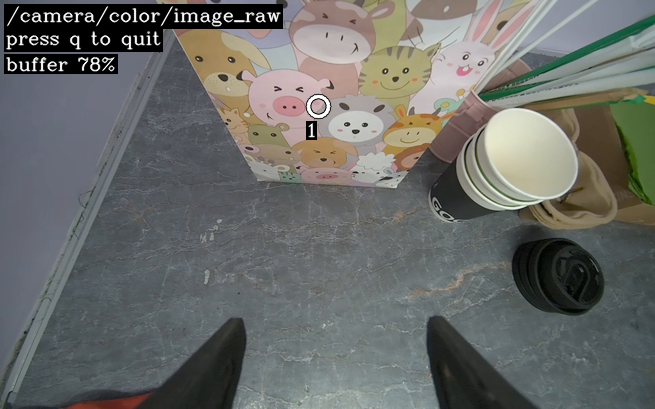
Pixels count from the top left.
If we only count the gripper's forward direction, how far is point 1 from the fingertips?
0.147 m

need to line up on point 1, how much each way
0.008 m left, 0.068 m up

